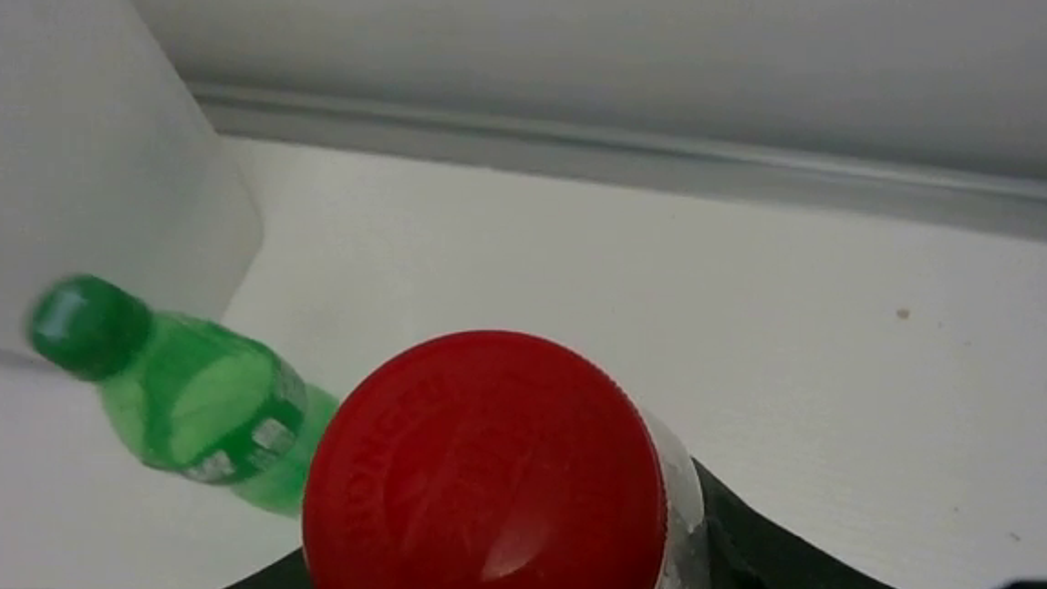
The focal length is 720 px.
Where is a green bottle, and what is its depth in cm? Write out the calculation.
Position in the image: (199, 398)
Edge pixels: (145, 462), (201, 321)
Span in the image = √((201 - 145)² + (462 - 321)²) = 152 px
Physical span ≈ 5.6 cm
Distance = focal length · physical span / span in the image = 720 · 5.6 / 152 = 26.5 cm
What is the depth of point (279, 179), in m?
0.440
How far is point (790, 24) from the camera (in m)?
0.356
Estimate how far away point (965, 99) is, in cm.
36.3
